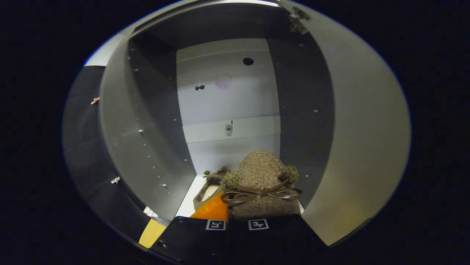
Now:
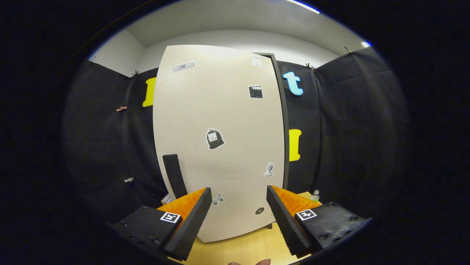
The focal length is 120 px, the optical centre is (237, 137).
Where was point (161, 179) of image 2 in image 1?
hidden
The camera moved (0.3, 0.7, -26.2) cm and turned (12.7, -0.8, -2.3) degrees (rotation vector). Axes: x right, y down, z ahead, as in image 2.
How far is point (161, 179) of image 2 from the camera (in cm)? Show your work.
Match in image 1: hidden, so can't triangulate
Estimated depth: about 73.9 cm
